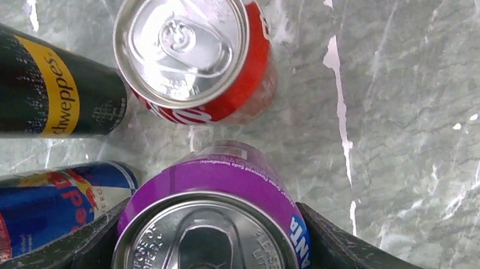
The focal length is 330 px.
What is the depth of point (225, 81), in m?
0.122
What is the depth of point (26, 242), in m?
0.145
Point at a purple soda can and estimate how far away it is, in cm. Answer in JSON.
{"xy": [213, 262], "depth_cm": 9.1}
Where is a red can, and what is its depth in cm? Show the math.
Position in the image: (192, 45)
Edges: (114, 44), (269, 44)
Size in the image = 269 - 114 = 155 px
Real size: about 6.2 cm
Depth = focal length * real size / size in the image = 330 * 6.2 / 155 = 13.2 cm
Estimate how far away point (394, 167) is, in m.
0.220
